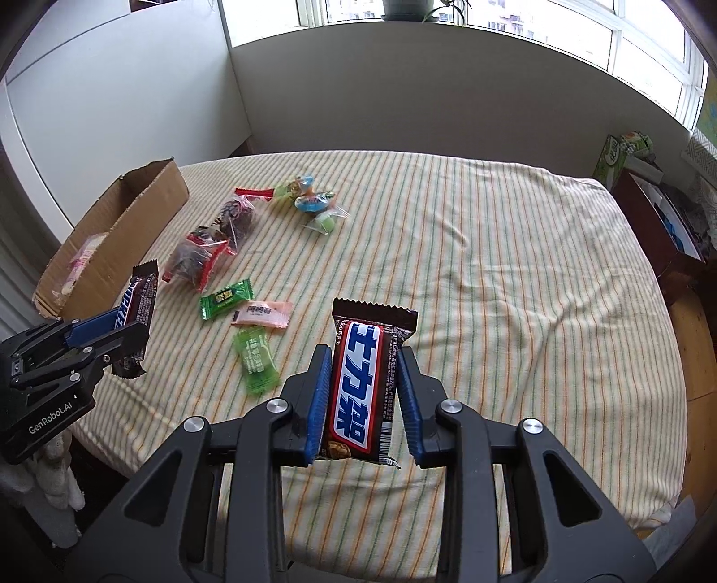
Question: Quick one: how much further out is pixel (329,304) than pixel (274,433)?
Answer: 0.135 metres

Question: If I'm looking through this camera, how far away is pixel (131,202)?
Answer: 0.339 metres

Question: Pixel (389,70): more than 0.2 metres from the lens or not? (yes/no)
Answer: yes

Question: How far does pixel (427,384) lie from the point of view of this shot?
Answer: 0.091 metres

